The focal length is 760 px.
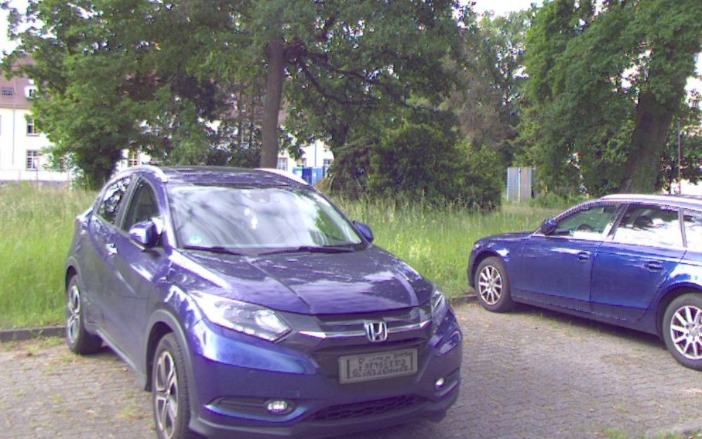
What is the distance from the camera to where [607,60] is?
22080mm

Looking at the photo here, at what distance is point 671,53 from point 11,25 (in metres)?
41.6

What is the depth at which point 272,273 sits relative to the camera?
14.2 ft

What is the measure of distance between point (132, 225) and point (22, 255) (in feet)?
13.2

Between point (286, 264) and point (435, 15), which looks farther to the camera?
point (435, 15)

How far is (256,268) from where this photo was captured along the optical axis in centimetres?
434

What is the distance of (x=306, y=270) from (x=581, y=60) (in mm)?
20708

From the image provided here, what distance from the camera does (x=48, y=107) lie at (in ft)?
146

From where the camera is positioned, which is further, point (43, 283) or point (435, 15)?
point (435, 15)

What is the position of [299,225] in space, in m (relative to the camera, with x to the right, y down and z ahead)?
(-0.41, 0.05, 6.21)

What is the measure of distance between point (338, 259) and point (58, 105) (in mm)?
50005

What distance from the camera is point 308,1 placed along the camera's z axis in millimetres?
20432

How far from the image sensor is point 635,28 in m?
21.1

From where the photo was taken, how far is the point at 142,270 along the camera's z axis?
475 centimetres

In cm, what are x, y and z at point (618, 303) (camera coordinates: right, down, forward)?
(262, 78, 751)

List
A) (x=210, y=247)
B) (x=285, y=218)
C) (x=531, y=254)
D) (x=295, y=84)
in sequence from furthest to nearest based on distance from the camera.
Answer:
(x=295, y=84), (x=531, y=254), (x=285, y=218), (x=210, y=247)

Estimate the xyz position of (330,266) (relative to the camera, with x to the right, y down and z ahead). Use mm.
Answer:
(-120, 261, 4507)

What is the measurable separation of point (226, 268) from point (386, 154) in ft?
90.3

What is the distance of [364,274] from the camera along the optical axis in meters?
4.47

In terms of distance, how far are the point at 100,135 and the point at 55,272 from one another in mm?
40647

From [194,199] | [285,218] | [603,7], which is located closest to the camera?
[285,218]

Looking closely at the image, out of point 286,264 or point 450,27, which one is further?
point 450,27

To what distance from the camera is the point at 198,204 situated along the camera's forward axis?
7544 mm
